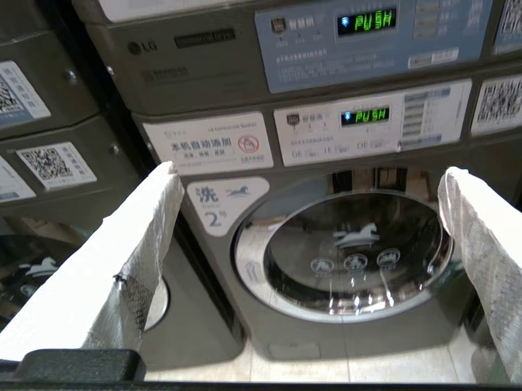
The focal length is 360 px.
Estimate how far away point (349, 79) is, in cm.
47.8
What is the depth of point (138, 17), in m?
0.426
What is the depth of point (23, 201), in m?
0.644
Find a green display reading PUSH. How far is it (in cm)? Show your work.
Pixel: (373, 20)
Endpoints: (337, 26), (396, 17)
Span in the image = sqrt((396 - 337)**2 + (26 - 17)**2) = 60 px
Real span ~ 7.0 cm
Depth = focal length * real span / span in the image = 360 * 7.0 / 60 = 42.0 cm
